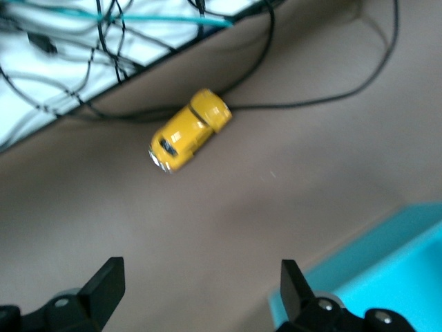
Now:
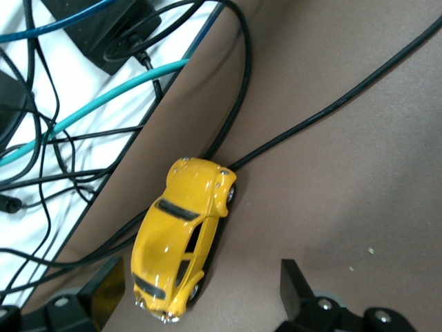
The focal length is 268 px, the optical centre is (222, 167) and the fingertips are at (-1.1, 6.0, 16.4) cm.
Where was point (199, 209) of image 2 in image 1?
[210, 122]
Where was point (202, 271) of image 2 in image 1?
[192, 154]
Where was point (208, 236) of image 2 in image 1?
[206, 138]
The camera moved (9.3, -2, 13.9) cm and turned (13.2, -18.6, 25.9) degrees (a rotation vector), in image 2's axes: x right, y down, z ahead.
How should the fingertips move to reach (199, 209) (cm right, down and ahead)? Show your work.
In image 1: (210, 122)
Lens distortion: small
Without the rotation = (210, 122) rotated by (-13.2, 18.6, -25.9) degrees = (291, 172)
Parallax in x = 291 - 199 = 92 px
Pixels from centre = 291 - 222 = 69 px
Depth = (focal length · move right - pixels from centre · move ahead) / parallax = (268 · 9.3 - 69 · 13.9) / 92 = (2492.4 - 959.1) / 92 = 1533.3 / 92 = 16.7 cm
Right of the camera = (x - centre x) · depth / focal length = (199 - 222) · 16.7 / 268 = -1.4 cm
Down from the camera = (y - centre y) · depth / focal length = (209 - 167) · 16.7 / 268 = 2.6 cm
Offset = (right, down, depth) - fingertips = (-1.4, 2.6, 16.7) - (-1.1, 6.0, 16.4) = (-0.3, -3.4, 0.3) cm
Between the fingers? no
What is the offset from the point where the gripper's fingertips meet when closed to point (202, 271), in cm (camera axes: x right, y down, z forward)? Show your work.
In image 1: (192, 154)
Lens distortion: small
Without the rotation = (192, 154) rotated by (-13.2, 18.6, -25.9) degrees = (289, 210)
Parallax in x = 289 - 202 = 87 px
Pixels from centre = 289 - 222 = 67 px
Depth = (focal length · move right - pixels from centre · move ahead) / parallax = (268 · 9.3 - 67 · 13.9) / 87 = (2492.4 - 931.3) / 87 = 1561.1 / 87 = 17.9 cm
Right of the camera = (x - centre x) · depth / focal length = (202 - 222) · 17.9 / 268 = -1.3 cm
Down from the camera = (y - centre y) · depth / focal length = (271 - 167) · 17.9 / 268 = 6.9 cm
Offset = (right, down, depth) - fingertips = (-1.3, 6.9, 17.9) - (-1.1, 6.0, 16.4) = (-0.2, 0.9, 1.5) cm
Between the fingers? maybe
